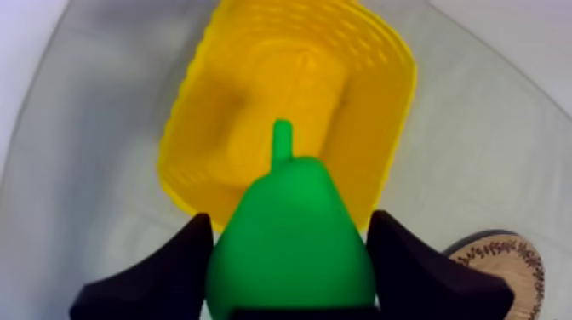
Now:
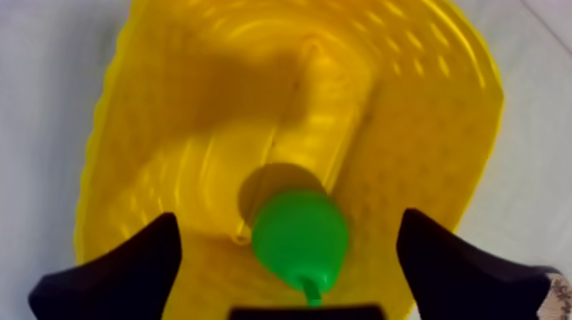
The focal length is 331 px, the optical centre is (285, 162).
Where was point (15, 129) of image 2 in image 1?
[88, 111]
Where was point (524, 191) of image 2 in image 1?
[473, 160]
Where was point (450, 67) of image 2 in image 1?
[385, 56]
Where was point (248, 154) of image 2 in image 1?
[265, 126]
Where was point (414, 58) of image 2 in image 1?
[366, 56]
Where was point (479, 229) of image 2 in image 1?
[438, 188]
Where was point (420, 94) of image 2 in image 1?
[371, 77]
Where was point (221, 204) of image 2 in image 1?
[245, 162]
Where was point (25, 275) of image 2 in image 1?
[74, 233]
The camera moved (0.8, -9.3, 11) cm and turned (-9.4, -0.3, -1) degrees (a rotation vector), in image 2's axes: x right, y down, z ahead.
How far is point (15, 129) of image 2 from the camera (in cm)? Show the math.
Same point in image 1: (88, 111)
Lens distortion: too large to triangulate
Estimated depth ≈ 22.2 cm
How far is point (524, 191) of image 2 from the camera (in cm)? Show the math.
Same point in image 1: (473, 160)
Lens distortion: too large to triangulate
Estimated depth ≈ 27.4 cm
